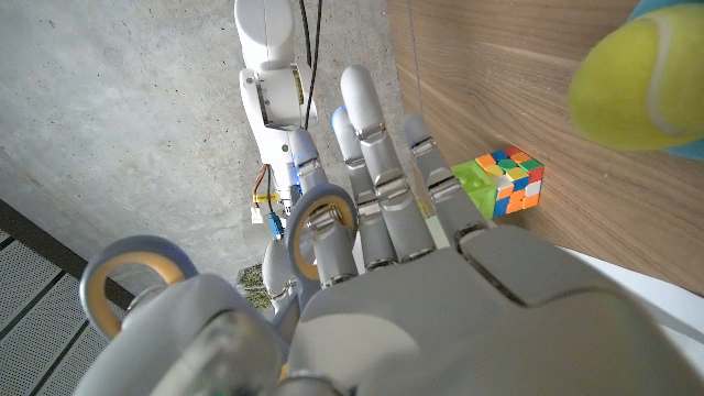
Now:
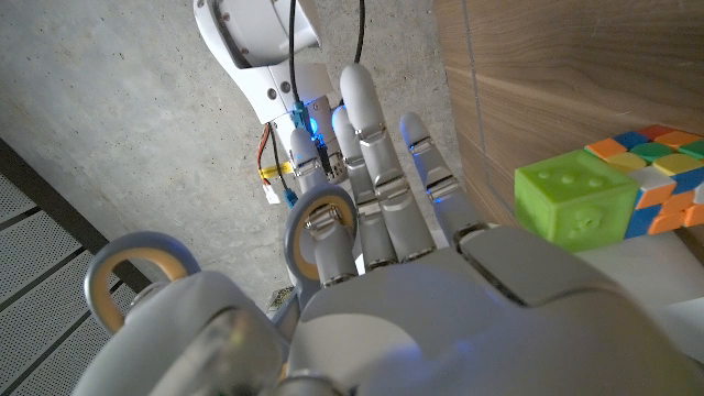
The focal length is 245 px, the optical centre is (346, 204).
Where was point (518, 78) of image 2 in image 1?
[447, 93]
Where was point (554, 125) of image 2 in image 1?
[468, 134]
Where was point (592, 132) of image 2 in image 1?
[487, 143]
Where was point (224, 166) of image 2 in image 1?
[183, 149]
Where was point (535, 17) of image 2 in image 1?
[456, 53]
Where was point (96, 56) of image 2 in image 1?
[16, 21]
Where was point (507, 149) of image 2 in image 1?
[441, 144]
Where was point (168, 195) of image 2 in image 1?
[118, 178]
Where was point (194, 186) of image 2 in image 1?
[148, 169]
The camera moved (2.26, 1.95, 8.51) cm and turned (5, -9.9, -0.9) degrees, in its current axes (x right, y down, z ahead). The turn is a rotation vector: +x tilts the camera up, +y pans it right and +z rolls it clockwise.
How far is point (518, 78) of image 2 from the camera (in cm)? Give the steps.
Match in image 1: (447, 93)
Lens distortion: small, but non-square pixels can throw off triangulation
Estimated depth ≈ 37.3 cm
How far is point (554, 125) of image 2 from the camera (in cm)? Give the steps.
Match in image 1: (468, 134)
Lens distortion: small, but non-square pixels can throw off triangulation
Estimated depth ≈ 32.4 cm
